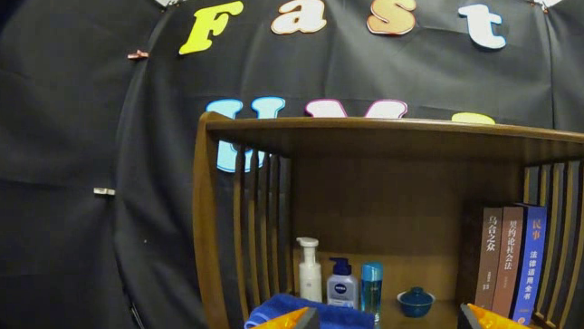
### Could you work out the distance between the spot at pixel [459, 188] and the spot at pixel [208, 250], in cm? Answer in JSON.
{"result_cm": 51.4}

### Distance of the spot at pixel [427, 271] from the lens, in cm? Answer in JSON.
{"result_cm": 55.8}

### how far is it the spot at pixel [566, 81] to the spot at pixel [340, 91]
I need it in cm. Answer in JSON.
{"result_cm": 93.8}

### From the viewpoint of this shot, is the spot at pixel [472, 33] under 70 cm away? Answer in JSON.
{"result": false}

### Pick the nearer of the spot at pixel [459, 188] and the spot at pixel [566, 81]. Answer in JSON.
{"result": "spot at pixel [459, 188]"}

